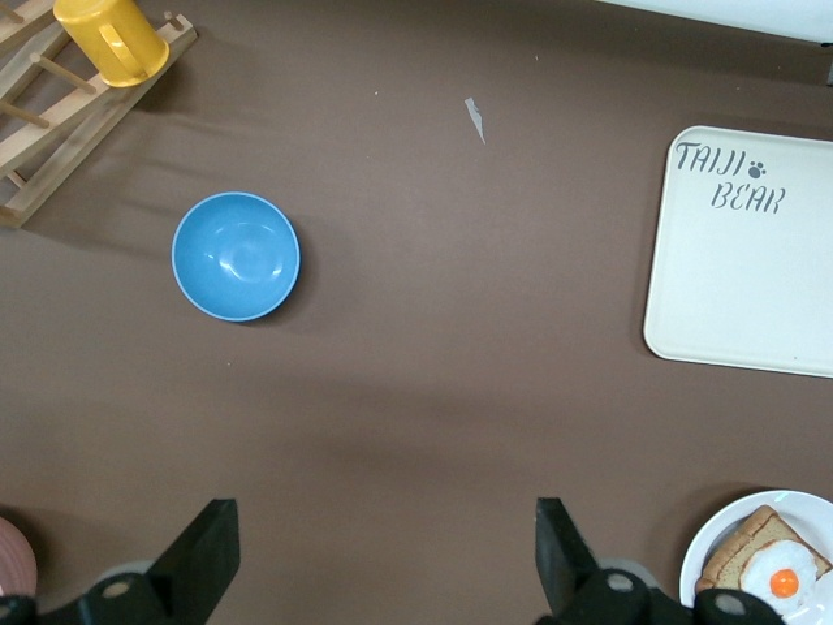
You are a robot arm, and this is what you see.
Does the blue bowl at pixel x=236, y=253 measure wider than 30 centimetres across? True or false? False
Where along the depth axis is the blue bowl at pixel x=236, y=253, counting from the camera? 55.8 centimetres
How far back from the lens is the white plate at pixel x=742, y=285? 57.6 centimetres
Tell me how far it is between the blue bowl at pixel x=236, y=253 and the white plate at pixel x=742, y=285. 57.6 centimetres
